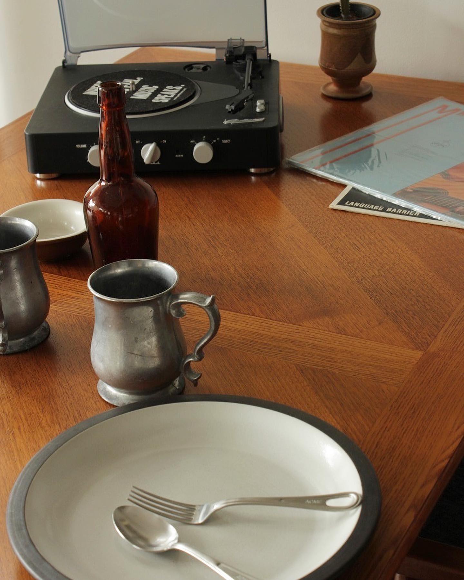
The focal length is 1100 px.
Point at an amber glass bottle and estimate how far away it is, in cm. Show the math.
Pixel: (118, 191)
Opposite edges: (110, 81), (125, 259)
Size in the image = √((125 − 110)² + (259 − 81)²) = 179 px
True size ≈ 19.0 cm
Distance from the camera = focal length × true size / size in the image = 1100 × 19.0 / 179 = 116.8 cm
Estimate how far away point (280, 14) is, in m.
2.012
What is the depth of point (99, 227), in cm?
118.1
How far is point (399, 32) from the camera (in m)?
1.921
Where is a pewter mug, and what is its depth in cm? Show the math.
Pixel: (143, 330)
Opposite edges: (140, 259), (145, 398)
Size in the image = √((145 − 140)² + (398 − 259)²) = 139 px
True size ≈ 13.2 cm
Distance from the camera = focal length × true size / size in the image = 1100 × 13.2 / 139 = 104.5 cm
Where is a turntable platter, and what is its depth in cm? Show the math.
Pixel: (137, 92)
Opposite edges: (65, 95), (199, 89)
Size in the image = √((199 − 65)² + (95 − 89)²) = 134 px
True size ≈ 18.7 cm
Distance from the camera = focal length × true size / size in the image = 1100 × 18.7 / 134 = 153.5 cm
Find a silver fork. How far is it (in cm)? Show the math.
Pixel: (209, 508)
Opposite edges: (129, 501), (361, 501)
Size in the image = 361 − 129 = 232 px
True size ≈ 20.1 cm
Distance from the camera = focal length × true size / size in the image = 1100 × 20.1 / 232 = 95.3 cm
